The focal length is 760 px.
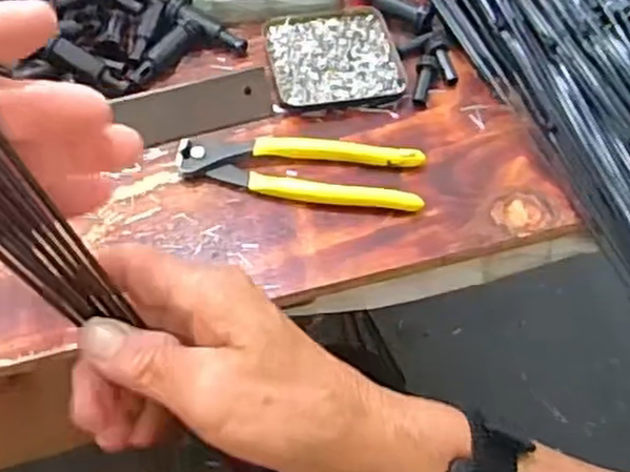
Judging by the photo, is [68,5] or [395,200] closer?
[395,200]

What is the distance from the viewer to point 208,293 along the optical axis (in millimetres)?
287

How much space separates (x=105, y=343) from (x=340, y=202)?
0.831 ft

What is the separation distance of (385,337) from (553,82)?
2.501ft

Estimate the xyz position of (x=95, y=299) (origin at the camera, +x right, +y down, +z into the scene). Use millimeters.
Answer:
(-85, 24, 297)

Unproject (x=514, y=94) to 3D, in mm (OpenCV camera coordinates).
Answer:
(147, -104, 559)

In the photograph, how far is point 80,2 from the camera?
591 mm

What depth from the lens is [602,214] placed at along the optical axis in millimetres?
514

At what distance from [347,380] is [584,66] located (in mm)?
377

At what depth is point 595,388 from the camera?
1178 millimetres

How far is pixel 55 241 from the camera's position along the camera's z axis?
0.29 m

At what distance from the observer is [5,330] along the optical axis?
465 millimetres

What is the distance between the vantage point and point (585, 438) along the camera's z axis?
1.20 metres

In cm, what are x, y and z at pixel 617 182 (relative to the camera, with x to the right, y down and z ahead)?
(20.8, -3.7, 52.1)

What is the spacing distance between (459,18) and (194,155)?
235 millimetres

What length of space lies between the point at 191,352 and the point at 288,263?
0.715 feet

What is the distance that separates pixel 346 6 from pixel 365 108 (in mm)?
101

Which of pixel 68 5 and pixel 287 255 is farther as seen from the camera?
pixel 68 5

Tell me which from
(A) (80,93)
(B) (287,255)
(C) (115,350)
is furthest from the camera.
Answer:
(B) (287,255)

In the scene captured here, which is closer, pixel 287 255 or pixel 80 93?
pixel 80 93

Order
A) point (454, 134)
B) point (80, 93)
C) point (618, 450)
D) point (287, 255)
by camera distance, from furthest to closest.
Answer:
point (618, 450) → point (454, 134) → point (287, 255) → point (80, 93)

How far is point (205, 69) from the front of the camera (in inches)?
22.98

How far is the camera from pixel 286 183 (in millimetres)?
522
